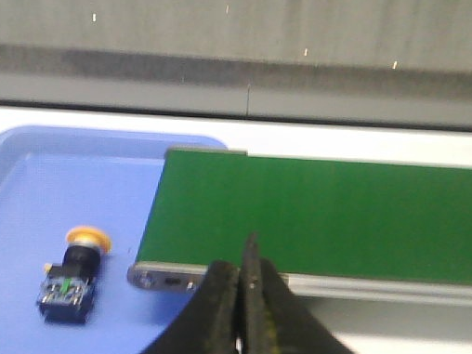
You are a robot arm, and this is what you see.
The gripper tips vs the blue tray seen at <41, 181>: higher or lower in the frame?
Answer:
lower
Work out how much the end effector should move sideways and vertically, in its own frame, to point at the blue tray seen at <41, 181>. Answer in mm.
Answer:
207 mm to the left, 97 mm down
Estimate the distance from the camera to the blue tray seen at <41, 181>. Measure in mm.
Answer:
495 mm
